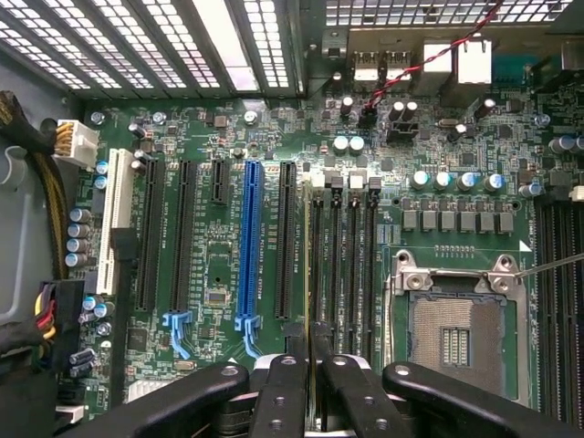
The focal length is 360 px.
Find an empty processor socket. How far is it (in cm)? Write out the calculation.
Position in the image: (456, 337)
Edges: (412, 343), (502, 345)
Size in the image = √((502 − 412)² + (345 − 343)²) = 90 px
Physical size ≈ 4.8 cm
Distance = focal length × physical size / size in the image = 360 × 4.8 / 90 = 19.2 cm
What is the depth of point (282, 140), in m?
0.22
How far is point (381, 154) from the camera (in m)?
0.21
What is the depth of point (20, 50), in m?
0.18
